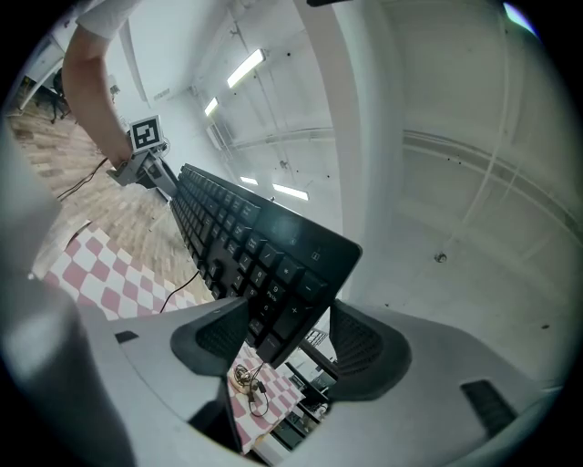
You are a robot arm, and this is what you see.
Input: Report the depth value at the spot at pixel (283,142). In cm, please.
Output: 301.2 centimetres
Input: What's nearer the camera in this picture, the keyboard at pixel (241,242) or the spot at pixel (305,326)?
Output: The spot at pixel (305,326)
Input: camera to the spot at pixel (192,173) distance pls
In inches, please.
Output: 9.7 inches
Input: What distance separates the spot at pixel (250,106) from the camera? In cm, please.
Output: 285.0 centimetres
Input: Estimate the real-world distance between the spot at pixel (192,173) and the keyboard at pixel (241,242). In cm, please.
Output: 24.4 centimetres
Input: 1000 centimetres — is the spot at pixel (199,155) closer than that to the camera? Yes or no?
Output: Yes
